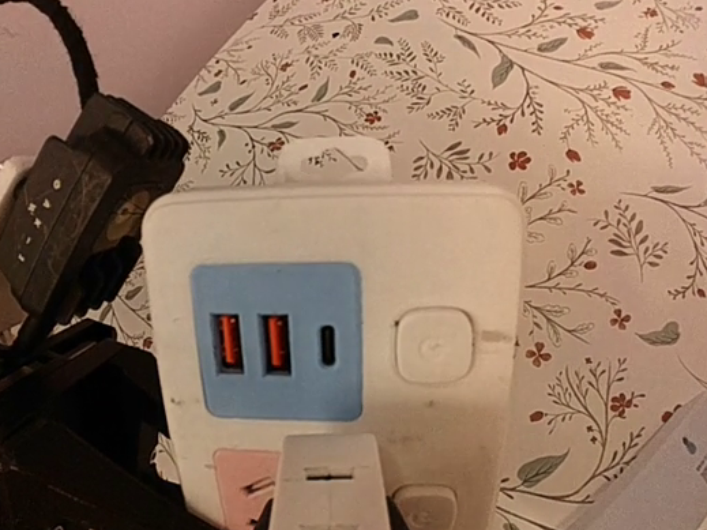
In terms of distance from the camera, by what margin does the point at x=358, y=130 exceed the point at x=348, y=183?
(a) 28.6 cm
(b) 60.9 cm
a
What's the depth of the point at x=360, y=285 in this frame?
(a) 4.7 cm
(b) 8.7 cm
b
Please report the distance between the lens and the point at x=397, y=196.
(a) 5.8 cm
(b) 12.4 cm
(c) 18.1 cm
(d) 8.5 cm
d
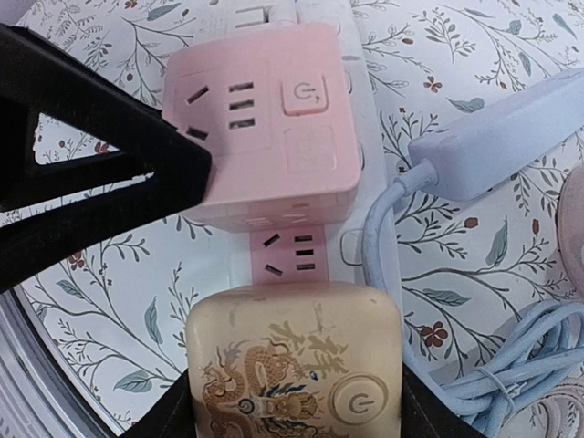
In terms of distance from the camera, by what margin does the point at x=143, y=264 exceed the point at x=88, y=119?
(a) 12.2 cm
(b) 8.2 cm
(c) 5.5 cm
a
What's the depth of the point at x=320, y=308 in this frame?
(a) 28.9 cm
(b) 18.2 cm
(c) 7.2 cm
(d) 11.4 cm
c
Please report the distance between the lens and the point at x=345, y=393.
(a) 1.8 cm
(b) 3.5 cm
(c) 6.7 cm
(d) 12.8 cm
c
